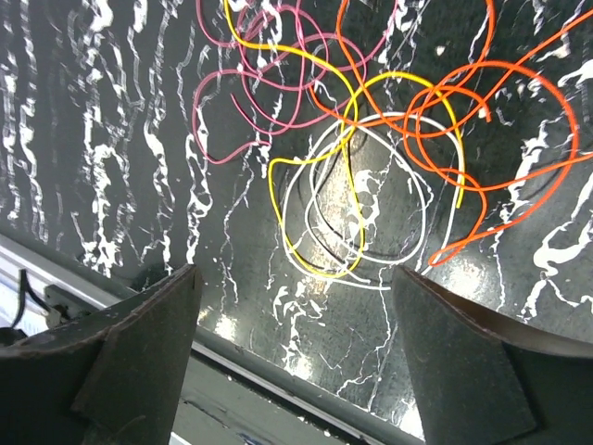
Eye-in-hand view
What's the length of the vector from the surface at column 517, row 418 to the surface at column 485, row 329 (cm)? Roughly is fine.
2 centimeters

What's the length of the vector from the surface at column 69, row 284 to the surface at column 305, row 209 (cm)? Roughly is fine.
37 centimeters

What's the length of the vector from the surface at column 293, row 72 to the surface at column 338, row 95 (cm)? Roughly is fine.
4 centimeters

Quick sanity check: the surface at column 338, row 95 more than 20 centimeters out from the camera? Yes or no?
yes

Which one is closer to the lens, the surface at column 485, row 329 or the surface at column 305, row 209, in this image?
the surface at column 485, row 329

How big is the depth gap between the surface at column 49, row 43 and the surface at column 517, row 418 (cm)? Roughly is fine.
33 centimeters

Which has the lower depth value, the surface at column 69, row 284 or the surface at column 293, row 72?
the surface at column 293, row 72

